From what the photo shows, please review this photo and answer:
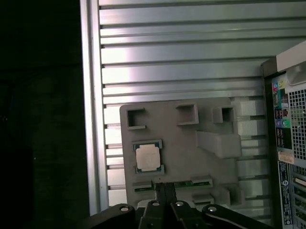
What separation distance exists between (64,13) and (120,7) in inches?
41.83

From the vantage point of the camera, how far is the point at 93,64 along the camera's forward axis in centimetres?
37.6

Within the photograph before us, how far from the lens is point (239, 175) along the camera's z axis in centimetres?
37.3

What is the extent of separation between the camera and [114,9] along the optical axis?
14.91 inches

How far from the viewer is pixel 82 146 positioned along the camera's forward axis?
46.52 inches

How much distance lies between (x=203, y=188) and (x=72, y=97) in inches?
41.62

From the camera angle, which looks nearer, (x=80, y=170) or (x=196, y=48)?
(x=196, y=48)

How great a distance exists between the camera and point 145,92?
37.6 cm

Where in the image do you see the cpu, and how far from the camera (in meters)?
(147, 158), 0.349 meters

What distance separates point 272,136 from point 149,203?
0.34 metres

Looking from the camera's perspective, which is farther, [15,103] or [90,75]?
[15,103]

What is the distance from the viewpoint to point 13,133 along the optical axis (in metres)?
1.18

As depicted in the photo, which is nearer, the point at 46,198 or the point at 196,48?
the point at 196,48

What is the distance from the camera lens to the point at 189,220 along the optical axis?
94 mm

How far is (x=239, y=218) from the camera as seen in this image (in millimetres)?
99

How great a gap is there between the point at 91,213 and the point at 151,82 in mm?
281

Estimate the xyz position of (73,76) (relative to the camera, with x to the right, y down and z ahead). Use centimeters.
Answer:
(-50.0, -25.4, 119.4)

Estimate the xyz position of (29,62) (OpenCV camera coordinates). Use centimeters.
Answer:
(-78.4, -34.7, 119.4)
